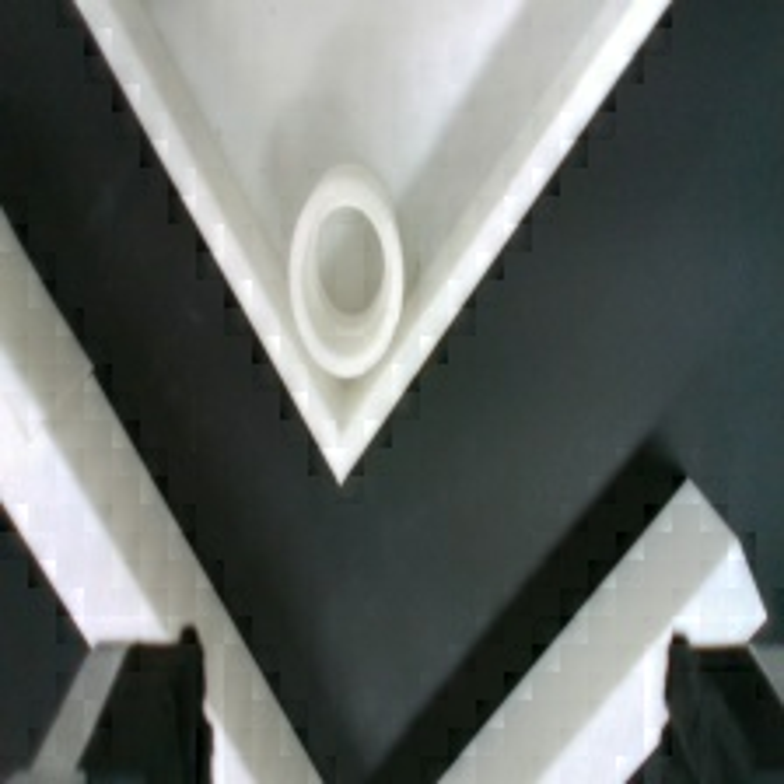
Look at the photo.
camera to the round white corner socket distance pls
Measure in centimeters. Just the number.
15.5
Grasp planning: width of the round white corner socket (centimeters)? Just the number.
2.9
